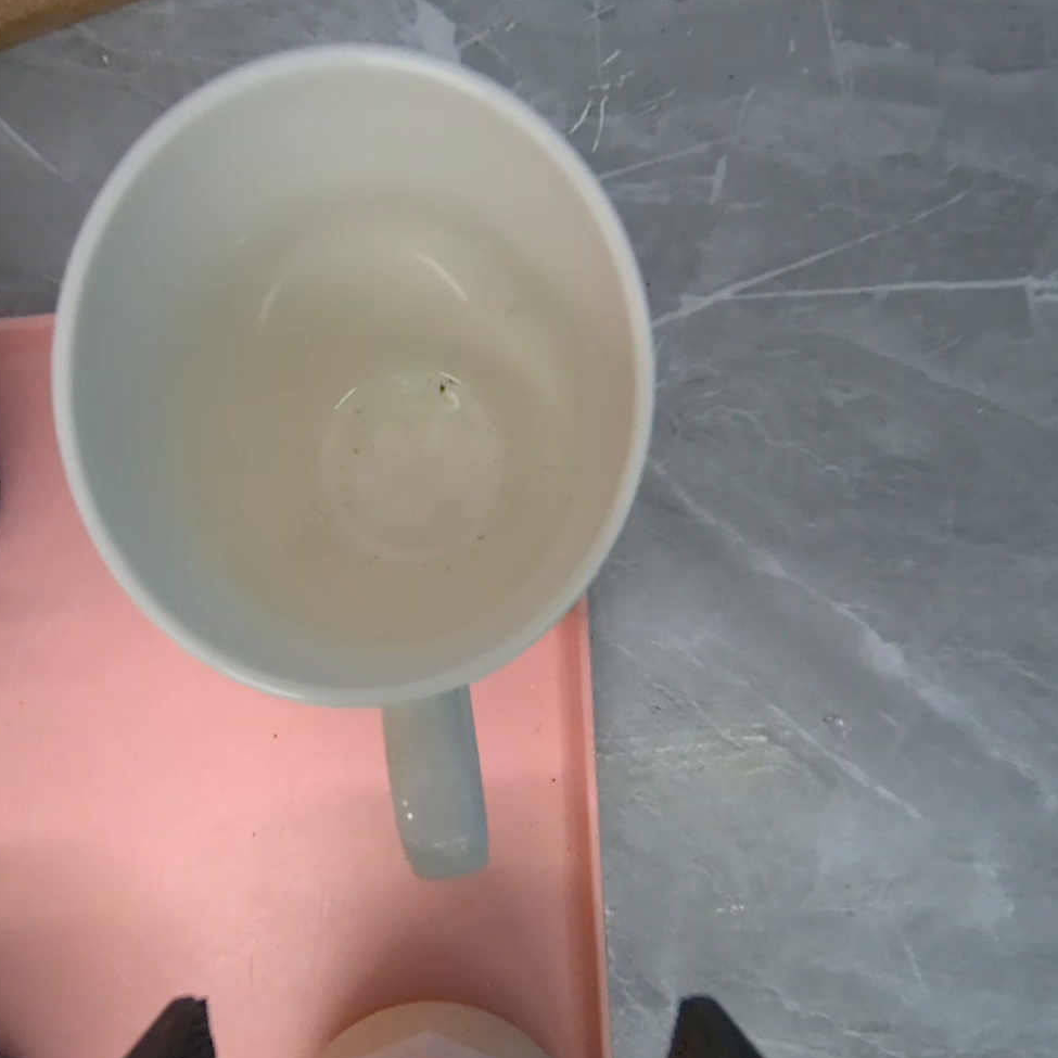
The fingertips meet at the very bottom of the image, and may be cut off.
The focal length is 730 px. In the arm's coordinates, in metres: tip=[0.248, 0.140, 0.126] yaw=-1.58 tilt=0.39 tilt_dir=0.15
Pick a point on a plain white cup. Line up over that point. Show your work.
Plain white cup: pixel (359, 456)
Where the gripper would land: (472, 772)
Gap right in the picture ≈ -0.031 m
Gap up in the picture ≈ 0.084 m
Picture right, in the arm's axes = (cos(yaw), sin(yaw)) = (cos(-1.58), sin(-1.58)) = (-0.009, -1.000)
Picture up, in the arm's axes = (-sin(yaw), cos(yaw)) = (1.000, -0.009)
Move = gap right · picture right + gap up · picture up = -0.031 · (-0.009, -1.000) + 0.084 · (1.000, -0.009) = (0.084, 0.030) m
New position = tip + move = (0.248, 0.140) + (0.084, 0.030) = (0.332, 0.170) m
Distance to move = √(0.084² + 0.030²) = 0.089 m
Lined up to begin with (within 0.02 m)? 0.089 ≥ 0.02, so no
